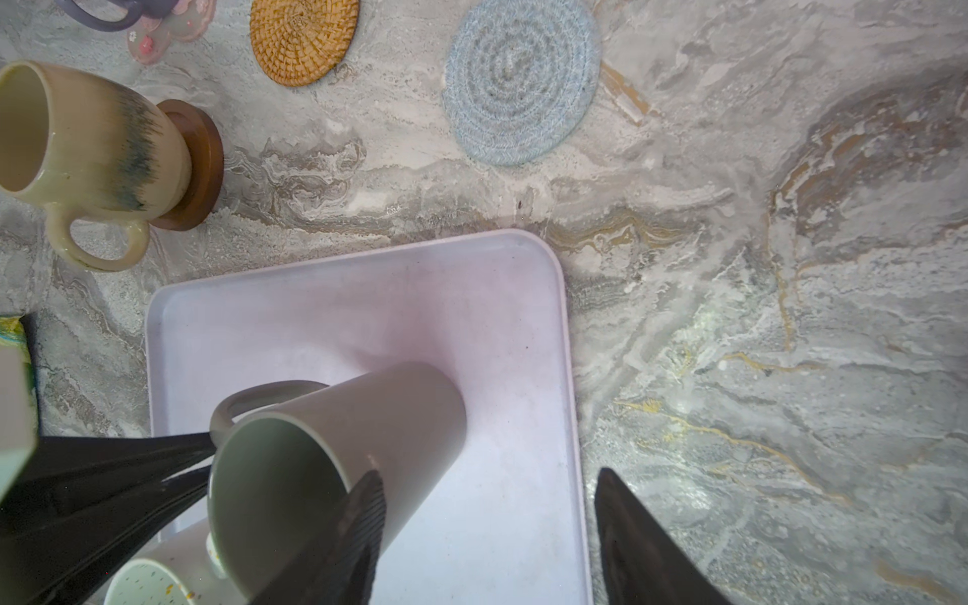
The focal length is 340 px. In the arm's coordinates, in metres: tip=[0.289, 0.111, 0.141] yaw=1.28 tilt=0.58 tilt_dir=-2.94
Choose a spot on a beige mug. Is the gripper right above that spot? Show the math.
Beige mug: at (96, 160)
Where the gripper would land: (545, 390)
Gap right in the picture ≈ -0.296 m
Gap up in the picture ≈ 0.141 m
Picture right, in the arm's axes = (cos(yaw), sin(yaw)) = (cos(1.28), sin(1.28)) = (0.287, 0.958)
Picture up, in the arm's axes = (-sin(yaw), cos(yaw)) = (-0.958, 0.287)
Move = gap right × picture right + gap up × picture up = -0.296 × (0.287, 0.958) + 0.141 × (-0.958, 0.287) = (-0.220, -0.243) m
New position = tip + move = (0.289, 0.111) + (-0.220, -0.243) = (0.069, -0.132) m
Length of the move = √((-0.220)² + (-0.243)²) = 0.328 m
Lined up (within 0.02 m)? 0.328 ≥ 0.02, so no
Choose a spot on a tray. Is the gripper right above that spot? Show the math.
Tray: at (459, 303)
Where the gripper would land: (545, 390)
Gap right in the picture ≈ -0.059 m
Gap up in the picture ≈ 0.051 m
Picture right, in the arm's axes = (cos(yaw), sin(yaw)) = (cos(1.28), sin(1.28)) = (0.287, 0.958)
Picture up, in the arm's axes = (-sin(yaw), cos(yaw)) = (-0.958, 0.287)
Move = gap right × picture right + gap up × picture up = -0.059 × (0.287, 0.958) + 0.051 × (-0.958, 0.287) = (-0.066, -0.042) m
New position = tip + move = (0.289, 0.111) + (-0.066, -0.042) = (0.223, 0.069) m
Length of the move = √((-0.066)² + (-0.042)²) = 0.078 m
Lined up (within 0.02 m)? 0.078 ≥ 0.02, so no
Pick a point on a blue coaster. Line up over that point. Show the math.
Blue coaster: at (526, 53)
Where the gripper would land: (545, 390)
Gap right in the picture ≈ -0.011 m
Gap up in the picture ≈ 0.200 m
Picture right, in the arm's axes = (cos(yaw), sin(yaw)) = (cos(1.28), sin(1.28)) = (0.287, 0.958)
Picture up, in the arm's axes = (-sin(yaw), cos(yaw)) = (-0.958, 0.287)
Move = gap right × picture right + gap up × picture up = -0.011 × (0.287, 0.958) + 0.200 × (-0.958, 0.287) = (-0.195, 0.047) m
New position = tip + move = (0.289, 0.111) + (-0.195, 0.047) = (0.094, 0.158) m
Length of the move = √((-0.195)² + 0.047²) = 0.201 m
Lined up before the move (within 0.02 m)? 0.201 ≥ 0.02, so no
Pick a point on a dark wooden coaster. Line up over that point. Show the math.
Dark wooden coaster: at (193, 122)
Where the gripper would land: (545, 390)
Gap right in the picture ≈ -0.306 m
Gap up in the picture ≈ 0.201 m
Picture right, in the arm's axes = (cos(yaw), sin(yaw)) = (cos(1.28), sin(1.28)) = (0.287, 0.958)
Picture up, in the arm's axes = (-sin(yaw), cos(yaw)) = (-0.958, 0.287)
Move = gap right × picture right + gap up × picture up = -0.306 × (0.287, 0.958) + 0.201 × (-0.958, 0.287) = (-0.280, -0.235) m
New position = tip + move = (0.289, 0.111) + (-0.280, -0.235) = (0.009, -0.124) m
Length of the move = √((-0.280)² + (-0.235)²) = 0.366 m
Lined up before the move (within 0.02 m)? 0.366 ≥ 0.02, so no
